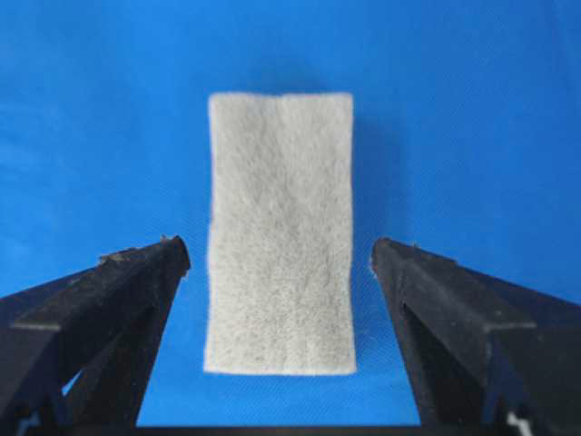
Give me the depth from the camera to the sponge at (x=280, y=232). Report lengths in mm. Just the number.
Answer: 238
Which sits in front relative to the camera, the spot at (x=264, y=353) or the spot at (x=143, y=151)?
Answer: spot at (x=264, y=353)
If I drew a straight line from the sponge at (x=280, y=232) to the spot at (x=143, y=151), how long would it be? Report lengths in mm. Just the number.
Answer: 78
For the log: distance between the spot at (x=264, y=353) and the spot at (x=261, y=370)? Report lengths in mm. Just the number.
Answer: 6
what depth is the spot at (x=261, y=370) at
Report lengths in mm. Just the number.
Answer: 230
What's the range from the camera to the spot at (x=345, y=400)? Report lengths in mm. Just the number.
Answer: 255
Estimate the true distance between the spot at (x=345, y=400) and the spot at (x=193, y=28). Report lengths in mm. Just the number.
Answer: 182
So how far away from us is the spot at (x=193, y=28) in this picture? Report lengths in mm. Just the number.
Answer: 275
